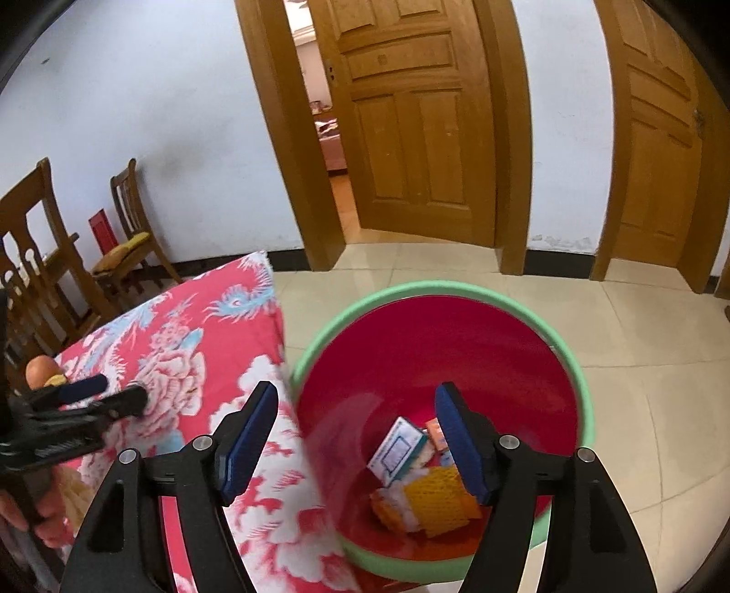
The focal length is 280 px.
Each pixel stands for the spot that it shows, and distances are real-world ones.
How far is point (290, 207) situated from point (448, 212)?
0.740 metres

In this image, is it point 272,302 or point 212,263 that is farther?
point 212,263

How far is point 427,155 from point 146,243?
5.292ft

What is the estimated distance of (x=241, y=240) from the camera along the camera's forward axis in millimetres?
1376

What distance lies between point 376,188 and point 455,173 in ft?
1.464

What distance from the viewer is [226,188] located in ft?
3.816

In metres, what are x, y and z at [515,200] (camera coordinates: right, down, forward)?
(0.580, -0.409, 0.863)

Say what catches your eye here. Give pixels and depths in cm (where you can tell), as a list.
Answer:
- white box (395,452): 33.4 cm
- orange fruit (39,370)
- orange packet (436,431)

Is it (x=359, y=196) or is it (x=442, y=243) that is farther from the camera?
(x=359, y=196)

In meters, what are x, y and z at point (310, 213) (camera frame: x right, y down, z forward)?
(-0.204, -0.427, 1.155)

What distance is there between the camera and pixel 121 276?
1153 millimetres

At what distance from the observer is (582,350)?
28.17 inches

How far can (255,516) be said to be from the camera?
12.2 centimetres

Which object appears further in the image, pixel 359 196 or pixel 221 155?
pixel 359 196

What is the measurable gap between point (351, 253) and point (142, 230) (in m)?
1.299

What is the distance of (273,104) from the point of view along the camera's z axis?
827 millimetres

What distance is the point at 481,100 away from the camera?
80.2cm

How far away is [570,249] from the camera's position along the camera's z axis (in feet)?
2.985
